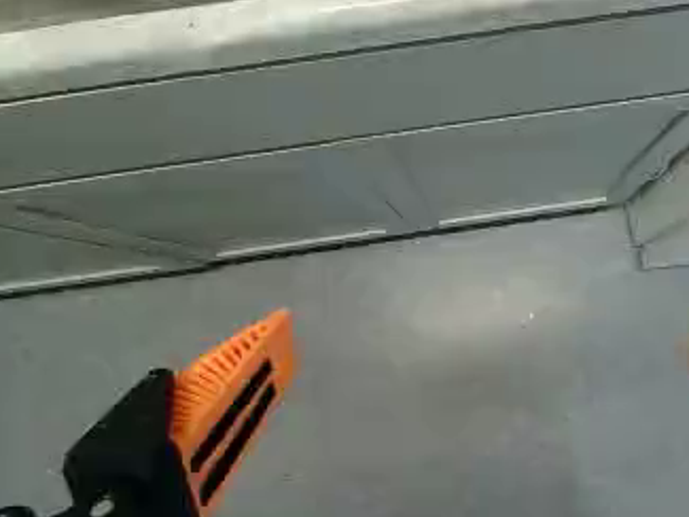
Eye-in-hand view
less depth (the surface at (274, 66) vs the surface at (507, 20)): The surface at (507, 20)
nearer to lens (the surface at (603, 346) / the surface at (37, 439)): The surface at (603, 346)
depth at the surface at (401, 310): 1.143 meters
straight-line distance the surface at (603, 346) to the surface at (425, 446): 0.430 meters
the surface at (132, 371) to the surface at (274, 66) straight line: 1.047 meters
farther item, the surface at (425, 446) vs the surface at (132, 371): The surface at (132, 371)
